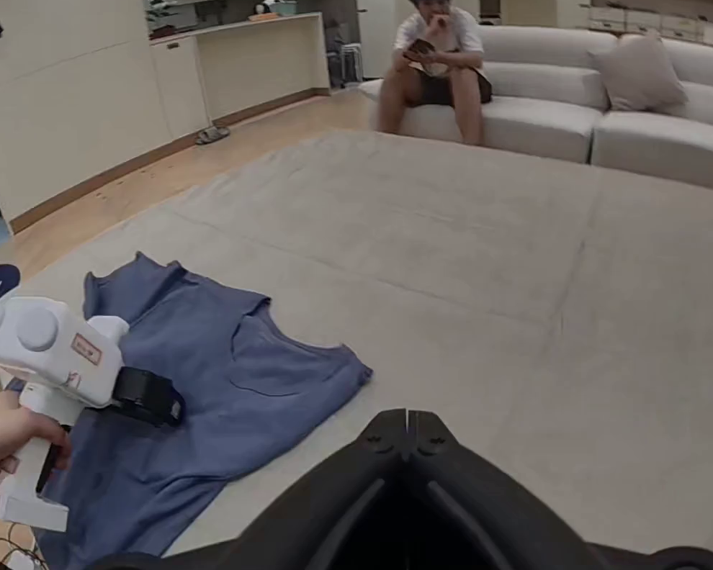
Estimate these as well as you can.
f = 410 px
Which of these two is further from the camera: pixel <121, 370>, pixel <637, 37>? Pixel <637, 37>
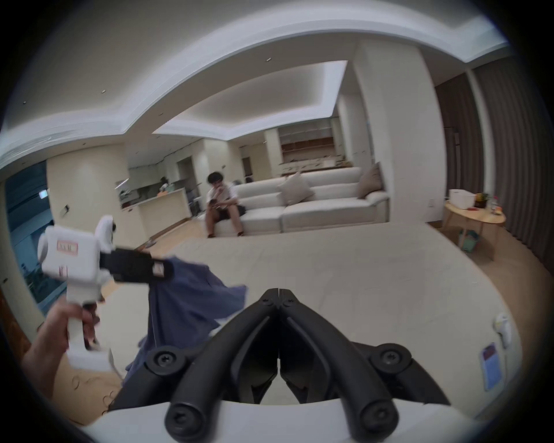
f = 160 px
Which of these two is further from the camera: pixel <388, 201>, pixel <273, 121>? Pixel <273, 121>
